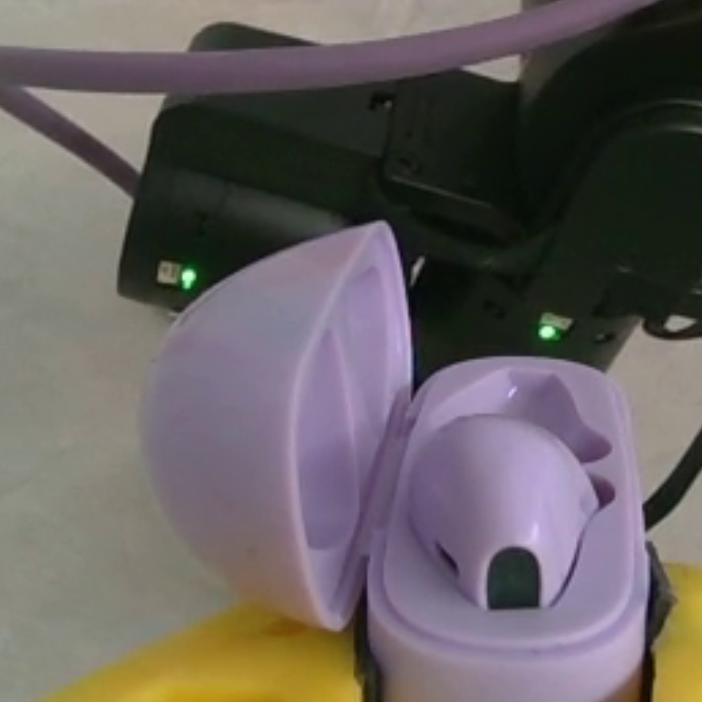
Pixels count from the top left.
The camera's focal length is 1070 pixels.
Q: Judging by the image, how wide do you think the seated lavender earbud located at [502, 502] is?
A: About 1.3cm
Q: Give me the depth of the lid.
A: About 7.4cm
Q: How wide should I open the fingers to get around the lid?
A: About 2.0cm
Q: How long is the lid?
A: About 2.9cm
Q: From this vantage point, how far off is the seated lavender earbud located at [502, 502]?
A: About 7.3cm
